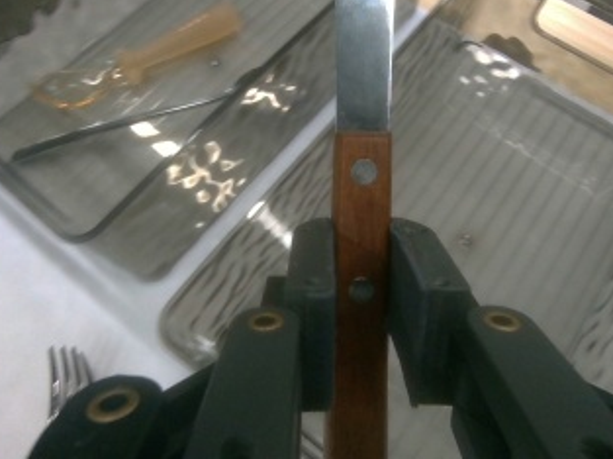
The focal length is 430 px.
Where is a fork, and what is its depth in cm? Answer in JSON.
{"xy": [71, 373], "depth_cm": 20.9}
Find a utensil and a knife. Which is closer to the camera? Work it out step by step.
Utensil: at (71, 89), depth ≈ 26.3 cm
Knife: at (365, 228), depth ≈ 8.4 cm
Compare the depths: 8.4 < 26.3
Closer to the camera: knife
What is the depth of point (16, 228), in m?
0.235
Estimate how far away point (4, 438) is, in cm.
19.9
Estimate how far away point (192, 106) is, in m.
0.263
